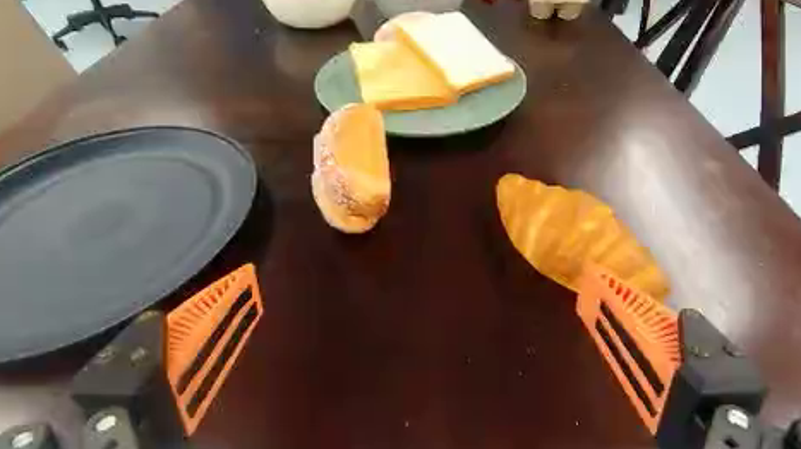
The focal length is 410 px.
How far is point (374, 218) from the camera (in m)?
0.32
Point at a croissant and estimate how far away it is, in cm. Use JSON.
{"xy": [561, 228], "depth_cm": 28.3}
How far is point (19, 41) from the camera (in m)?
0.71
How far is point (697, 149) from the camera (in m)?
0.42
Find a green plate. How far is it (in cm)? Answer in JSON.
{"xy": [489, 105], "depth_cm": 46.4}
